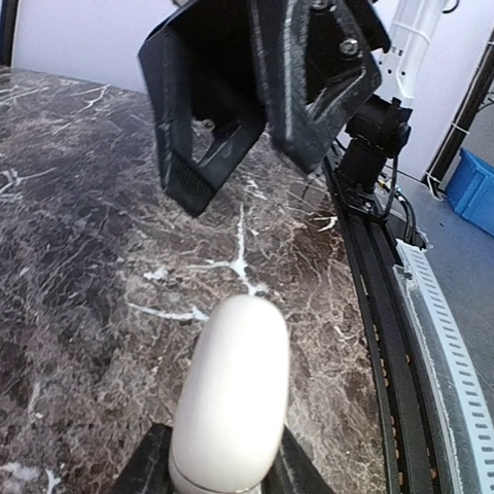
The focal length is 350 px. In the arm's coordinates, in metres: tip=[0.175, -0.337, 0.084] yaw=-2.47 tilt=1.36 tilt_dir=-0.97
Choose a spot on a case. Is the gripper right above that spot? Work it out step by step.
Case: pixel (234, 391)
Spot straight below the gripper: (218, 435)
Gap right in the picture ≈ -0.008 m, after correcting for the viewing angle (in raw pixels, the point is right of the landing spot)
Gap up in the picture ≈ -0.007 m, after correcting for the viewing angle (in raw pixels, the point is above the landing spot)
Picture right, in the arm's axes = (cos(yaw), sin(yaw)) = (cos(-2.47), sin(-2.47)) = (-0.783, -0.622)
Picture up, in the arm's axes = (-sin(yaw), cos(yaw)) = (0.622, -0.783)
Move = gap right · picture right + gap up · picture up = -0.008 · (-0.783, -0.622) + (-0.007) · (0.622, -0.783) = (0.002, 0.010) m
Goal = tip + move = (0.175, -0.337) + (0.002, 0.010) = (0.177, -0.327) m
Distance to move = √(0.002² + 0.010²) = 0.010 m
Lined up (within 0.02 m)? 0.010 < 0.02, so yes
